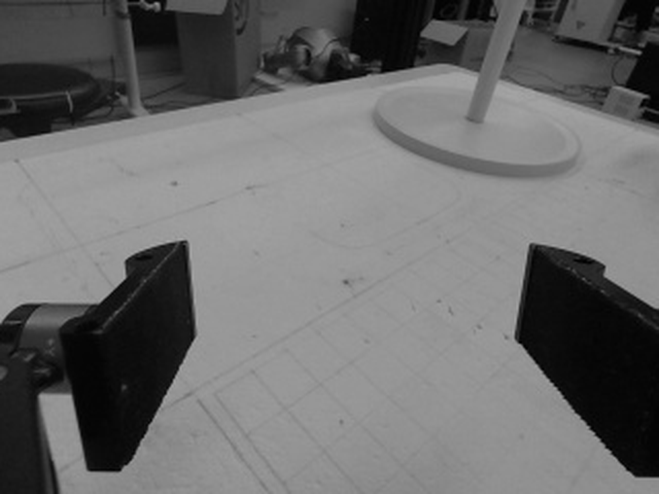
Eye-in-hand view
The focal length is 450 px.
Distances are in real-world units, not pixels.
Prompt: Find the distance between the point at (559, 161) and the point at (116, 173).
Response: Approx. 0.38 meters

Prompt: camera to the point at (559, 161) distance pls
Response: Approx. 0.41 meters

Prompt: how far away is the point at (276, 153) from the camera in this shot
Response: Approx. 0.39 meters

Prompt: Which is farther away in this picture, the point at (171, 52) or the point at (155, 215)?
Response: The point at (171, 52)

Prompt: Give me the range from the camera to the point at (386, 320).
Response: Approx. 0.24 meters

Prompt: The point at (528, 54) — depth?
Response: Approx. 3.95 meters

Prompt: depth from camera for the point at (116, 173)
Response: Approx. 0.33 meters

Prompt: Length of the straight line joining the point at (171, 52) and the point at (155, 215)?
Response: Approx. 2.48 meters

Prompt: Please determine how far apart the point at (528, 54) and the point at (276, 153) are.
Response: Approx. 4.30 meters

